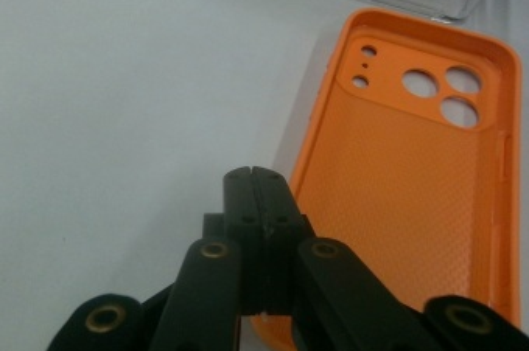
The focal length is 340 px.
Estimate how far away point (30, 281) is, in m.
0.11
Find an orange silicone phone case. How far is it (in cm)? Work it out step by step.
Location: (403, 179)
Opposite edges: (304, 144), (518, 178)
Span in the image = √((518 - 304)² + (178 - 144)²) = 217 px
Real span ≈ 8.0 cm
Distance = focal length × real span / span in the image = 340 × 8.0 / 217 = 12.5 cm
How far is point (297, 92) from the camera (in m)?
0.15
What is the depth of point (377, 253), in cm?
11.3
